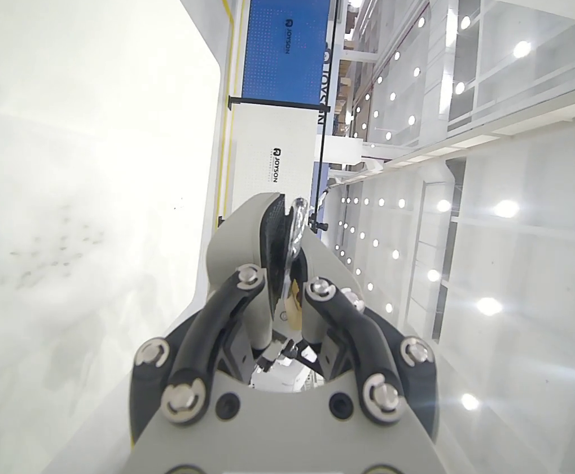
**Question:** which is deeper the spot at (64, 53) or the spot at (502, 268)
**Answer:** The spot at (502, 268) is deeper.

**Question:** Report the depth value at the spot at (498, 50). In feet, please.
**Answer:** Around 19.9 feet.

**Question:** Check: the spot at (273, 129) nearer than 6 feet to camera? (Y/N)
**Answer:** N.

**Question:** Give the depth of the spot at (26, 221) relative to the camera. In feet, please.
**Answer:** It's about 0.7 feet away.

